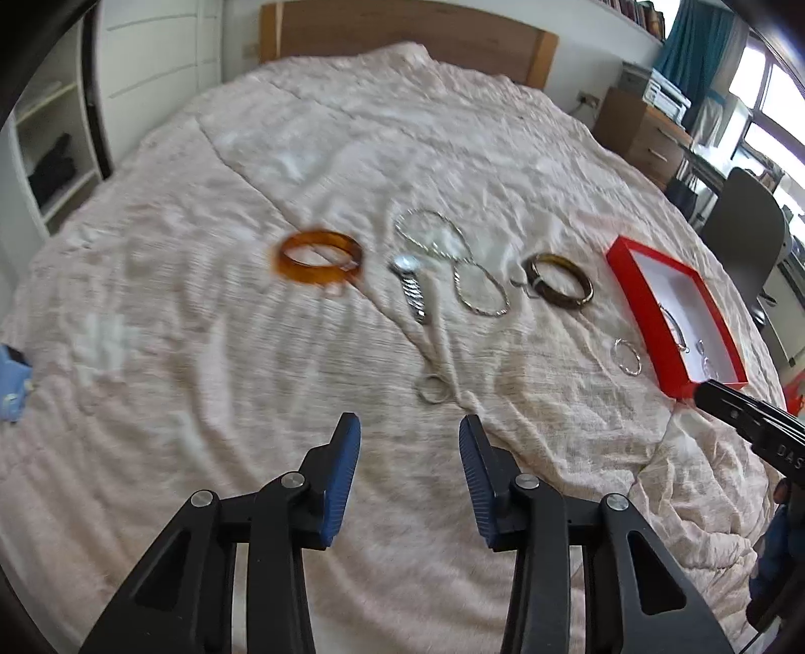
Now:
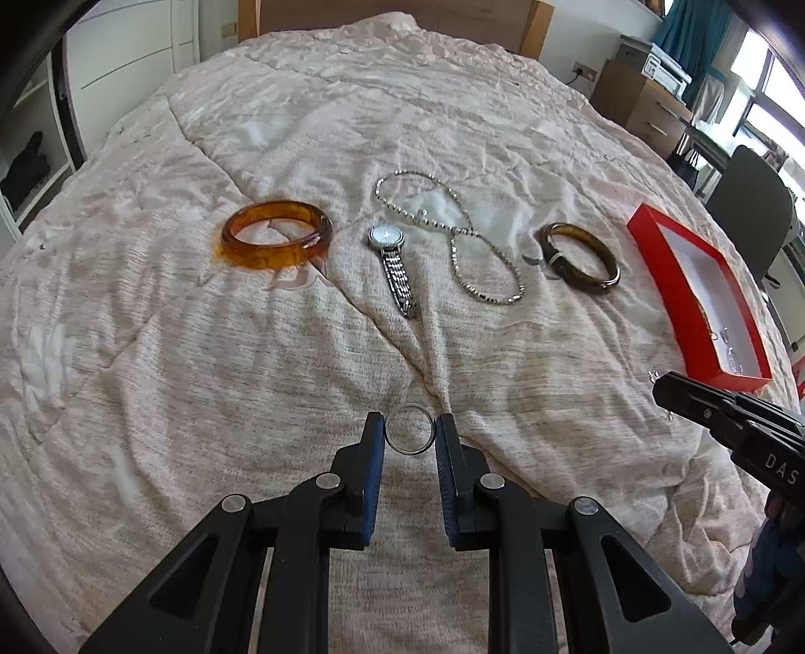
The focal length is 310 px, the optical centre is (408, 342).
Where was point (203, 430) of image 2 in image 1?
[261, 400]
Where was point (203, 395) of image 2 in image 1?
[263, 374]
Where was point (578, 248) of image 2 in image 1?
[558, 273]
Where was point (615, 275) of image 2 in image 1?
[589, 294]
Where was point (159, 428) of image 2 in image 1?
[225, 398]
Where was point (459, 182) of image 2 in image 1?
[463, 219]
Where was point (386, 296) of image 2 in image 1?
[406, 307]
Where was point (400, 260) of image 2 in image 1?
[416, 282]
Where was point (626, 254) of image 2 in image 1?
[601, 277]
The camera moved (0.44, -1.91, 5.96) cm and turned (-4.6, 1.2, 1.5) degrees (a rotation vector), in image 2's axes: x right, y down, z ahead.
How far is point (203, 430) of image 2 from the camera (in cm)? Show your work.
Same point in image 1: (261, 400)
Lens distortion: too large to triangulate
Depth ≈ 12.7 cm
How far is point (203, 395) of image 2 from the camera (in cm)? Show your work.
Same point in image 1: (263, 374)
Lens distortion: too large to triangulate
Depth ≈ 13.2 cm
